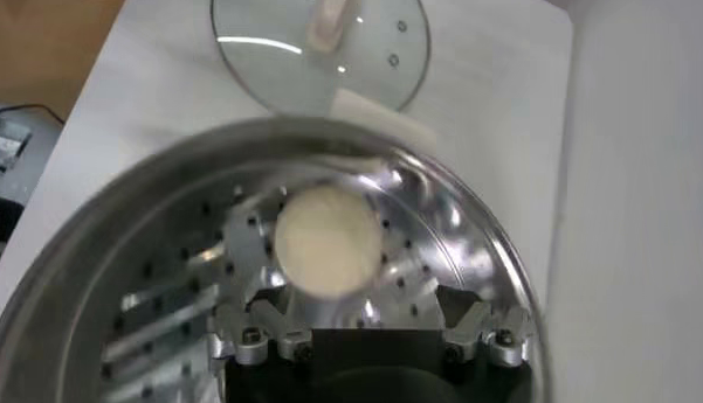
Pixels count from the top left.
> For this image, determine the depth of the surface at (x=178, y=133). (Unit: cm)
I'd say 41.9 centimeters.
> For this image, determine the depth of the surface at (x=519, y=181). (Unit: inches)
20.6 inches.
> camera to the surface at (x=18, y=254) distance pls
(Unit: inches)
Around 14.1 inches.
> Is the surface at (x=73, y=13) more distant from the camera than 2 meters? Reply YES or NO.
NO
